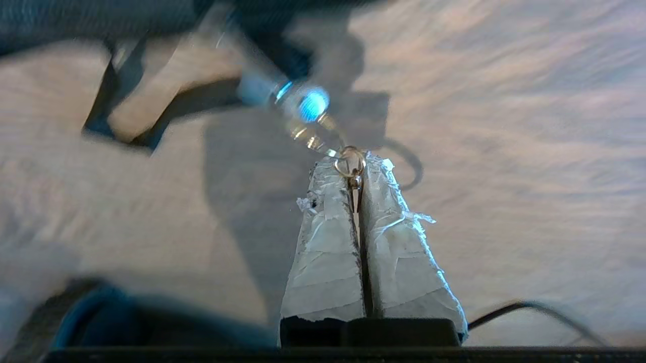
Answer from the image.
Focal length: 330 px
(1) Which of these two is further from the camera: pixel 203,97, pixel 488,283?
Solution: pixel 488,283
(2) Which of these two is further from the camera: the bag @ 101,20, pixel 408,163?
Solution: pixel 408,163
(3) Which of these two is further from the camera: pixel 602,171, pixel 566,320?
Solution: pixel 566,320
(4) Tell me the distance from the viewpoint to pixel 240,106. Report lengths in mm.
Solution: 285 millimeters
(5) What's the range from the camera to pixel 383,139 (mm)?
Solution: 306 millimeters
